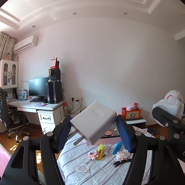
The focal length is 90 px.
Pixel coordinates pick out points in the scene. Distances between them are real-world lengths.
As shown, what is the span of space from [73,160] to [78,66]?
1539 mm

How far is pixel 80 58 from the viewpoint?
1594 mm

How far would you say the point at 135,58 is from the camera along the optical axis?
1544mm

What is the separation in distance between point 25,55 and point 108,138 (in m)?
2.500

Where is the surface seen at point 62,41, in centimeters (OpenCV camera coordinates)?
(-63.8, -110.3, 157.4)

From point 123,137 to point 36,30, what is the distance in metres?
2.738

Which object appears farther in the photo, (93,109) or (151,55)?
(151,55)

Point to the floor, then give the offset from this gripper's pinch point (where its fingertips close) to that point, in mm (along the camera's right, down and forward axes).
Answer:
(31, 132), offset (-1406, 872, 1357)

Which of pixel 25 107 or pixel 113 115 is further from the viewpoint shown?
pixel 25 107

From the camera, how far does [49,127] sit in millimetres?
1168

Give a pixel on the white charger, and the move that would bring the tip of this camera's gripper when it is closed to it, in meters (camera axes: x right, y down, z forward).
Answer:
[93, 123], offset (0.001, -0.003, -0.040)

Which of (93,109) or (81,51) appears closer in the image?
(93,109)

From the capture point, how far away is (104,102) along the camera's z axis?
1.644 metres

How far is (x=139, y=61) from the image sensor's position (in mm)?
1545

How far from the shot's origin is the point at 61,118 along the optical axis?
139.6 cm

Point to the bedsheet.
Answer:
(95, 169)

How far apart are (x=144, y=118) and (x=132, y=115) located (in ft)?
1.730

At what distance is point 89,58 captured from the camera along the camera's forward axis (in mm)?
1588

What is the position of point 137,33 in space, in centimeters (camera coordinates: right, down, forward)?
(103.6, -136.9, 147.4)

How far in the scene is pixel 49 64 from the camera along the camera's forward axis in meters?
1.631
